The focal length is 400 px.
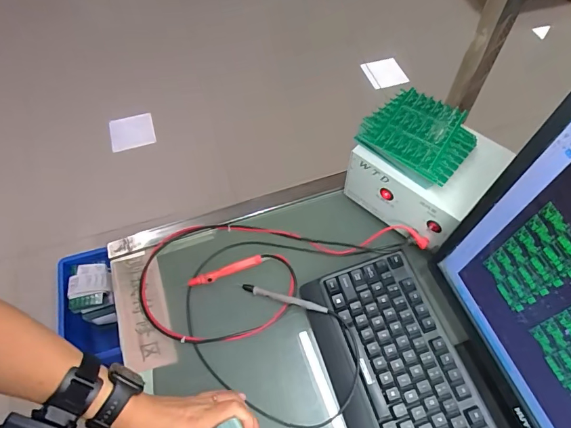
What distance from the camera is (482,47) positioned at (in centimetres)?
54.3

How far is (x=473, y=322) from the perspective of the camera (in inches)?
19.30

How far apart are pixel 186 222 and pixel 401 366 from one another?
0.393m

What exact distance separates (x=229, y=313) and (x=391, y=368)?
0.231 meters

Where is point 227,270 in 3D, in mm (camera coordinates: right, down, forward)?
(-86, 85, 611)

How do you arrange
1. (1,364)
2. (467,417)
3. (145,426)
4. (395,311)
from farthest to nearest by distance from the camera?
(395,311) > (467,417) > (145,426) > (1,364)

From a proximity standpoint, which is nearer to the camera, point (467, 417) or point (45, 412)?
point (45, 412)

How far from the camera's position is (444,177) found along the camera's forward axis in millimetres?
513

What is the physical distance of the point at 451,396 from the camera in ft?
1.577

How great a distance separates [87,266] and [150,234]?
666 millimetres

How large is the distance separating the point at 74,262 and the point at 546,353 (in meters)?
1.227

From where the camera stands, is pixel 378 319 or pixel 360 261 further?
pixel 360 261

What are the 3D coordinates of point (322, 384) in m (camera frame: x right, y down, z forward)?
(0.085, 0.396, 0.936)

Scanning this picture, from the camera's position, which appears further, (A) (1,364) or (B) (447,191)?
(B) (447,191)

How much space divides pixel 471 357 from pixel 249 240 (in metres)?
0.362

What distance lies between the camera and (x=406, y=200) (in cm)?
57.3

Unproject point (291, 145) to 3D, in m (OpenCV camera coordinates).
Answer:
(0.020, -0.212, 1.247)

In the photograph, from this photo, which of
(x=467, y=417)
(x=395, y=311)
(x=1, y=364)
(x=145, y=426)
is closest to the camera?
(x=1, y=364)

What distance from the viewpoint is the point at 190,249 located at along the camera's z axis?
25.64 inches

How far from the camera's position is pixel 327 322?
0.551m

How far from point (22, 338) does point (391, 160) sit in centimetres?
46.2

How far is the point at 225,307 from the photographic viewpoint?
58.5 centimetres

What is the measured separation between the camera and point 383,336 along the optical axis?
20.71 inches
